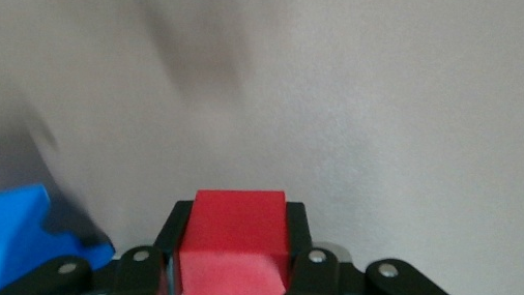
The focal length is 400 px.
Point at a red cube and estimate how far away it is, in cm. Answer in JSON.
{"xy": [233, 252], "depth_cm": 12.4}
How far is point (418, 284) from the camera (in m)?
0.104
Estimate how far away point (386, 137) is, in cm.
25.1
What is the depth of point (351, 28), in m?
0.229
